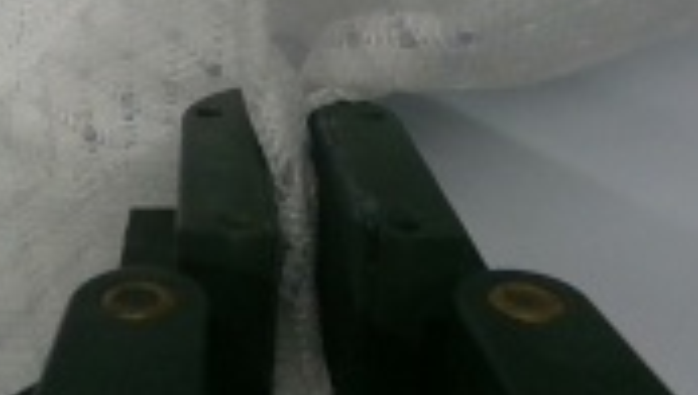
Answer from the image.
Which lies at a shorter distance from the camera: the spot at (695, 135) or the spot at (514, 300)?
The spot at (514, 300).

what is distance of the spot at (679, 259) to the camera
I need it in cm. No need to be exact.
15 centimetres.

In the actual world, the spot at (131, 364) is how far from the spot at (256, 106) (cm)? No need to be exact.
5 centimetres.

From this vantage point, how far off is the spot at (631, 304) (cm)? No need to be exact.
14 centimetres.

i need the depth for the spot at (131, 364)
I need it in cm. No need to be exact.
6 centimetres.

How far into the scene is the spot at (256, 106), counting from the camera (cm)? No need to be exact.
10 centimetres.

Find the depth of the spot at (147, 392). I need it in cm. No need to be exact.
6 centimetres.

